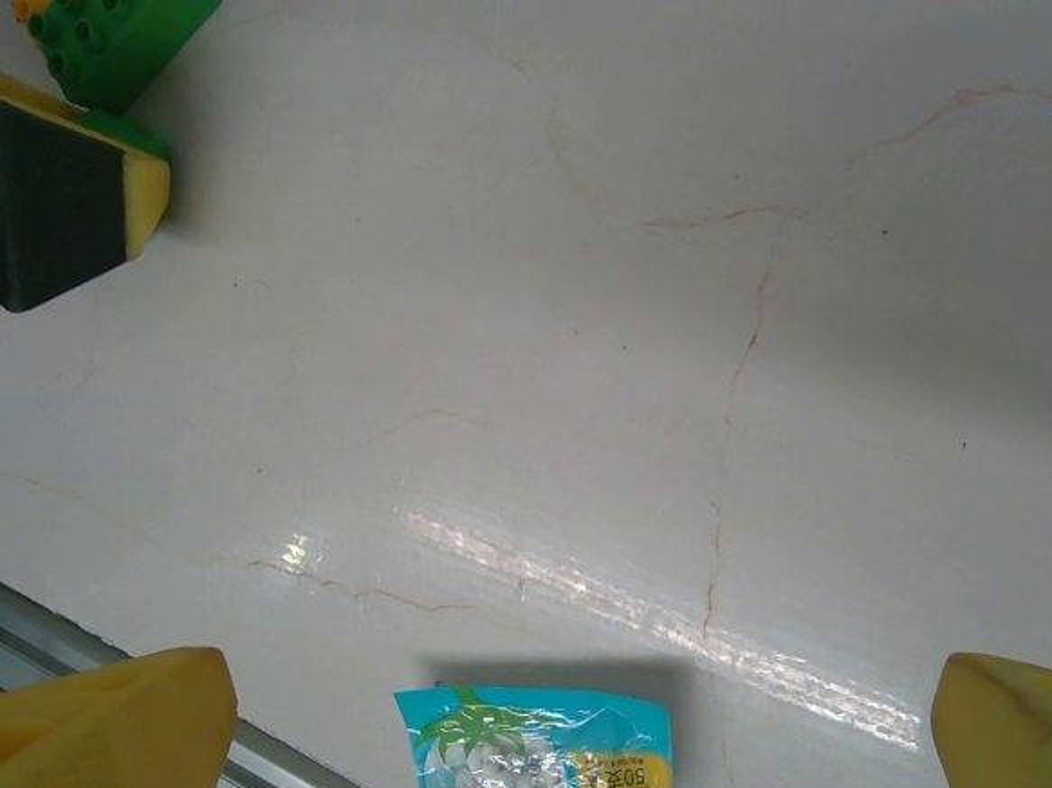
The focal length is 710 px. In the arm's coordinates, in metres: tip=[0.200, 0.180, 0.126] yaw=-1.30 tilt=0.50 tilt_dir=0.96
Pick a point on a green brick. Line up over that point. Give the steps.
Green brick: at (105, 49)
Where the gripper would land: (717, 518)
Error right in the image ≈ -0.206 m
Error up in the image ≈ 0.151 m
Image right, in the arm's axes = (cos(yaw), sin(yaw)) = (cos(-1.30), sin(-1.30)) = (0.267, -0.964)
Image up, in the arm's axes = (-sin(yaw), cos(yaw)) = (0.964, 0.267)
Move = error right · image right + error up · image up = -0.206 · (0.267, -0.964) + 0.151 · (0.964, 0.267) = (0.091, 0.239) m
New position = tip + move = (0.200, 0.180) + (0.091, 0.239) = (0.291, 0.419) m
Length of the move = √(0.091² + 0.239²) = 0.256 m
Lined up before moving (within 0.02 m)? 0.256 ≥ 0.02, so no
